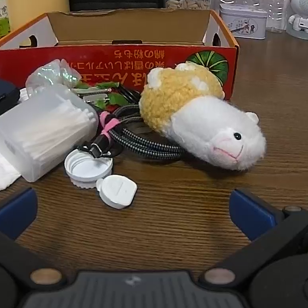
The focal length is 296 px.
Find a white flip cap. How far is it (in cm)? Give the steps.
Location: (118, 191)
Edges: (97, 181), (133, 199)
Size in pixels = √((133 - 97)² + (199 - 181)²) = 40 px
Physical size ≈ 3.1 cm
Distance = focal length × physical size / size in pixels = 296 × 3.1 / 40 = 22.9 cm
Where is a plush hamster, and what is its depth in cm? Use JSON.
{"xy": [205, 119], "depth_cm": 22.9}
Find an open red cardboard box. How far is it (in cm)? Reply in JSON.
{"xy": [110, 68], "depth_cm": 35.1}
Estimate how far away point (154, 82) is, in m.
0.25
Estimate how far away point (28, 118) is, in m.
0.25
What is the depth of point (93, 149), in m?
0.24
